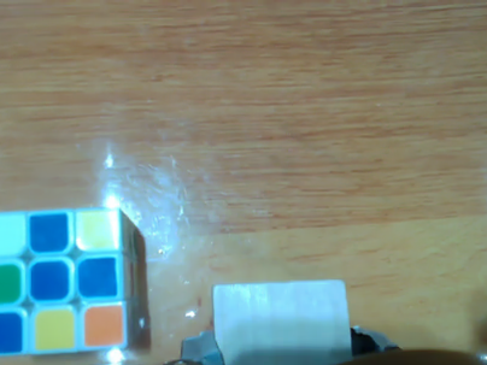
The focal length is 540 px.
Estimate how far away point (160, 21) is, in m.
0.284
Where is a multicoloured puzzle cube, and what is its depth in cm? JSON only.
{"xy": [63, 282], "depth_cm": 21.0}
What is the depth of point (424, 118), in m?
0.276
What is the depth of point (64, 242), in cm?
21.2
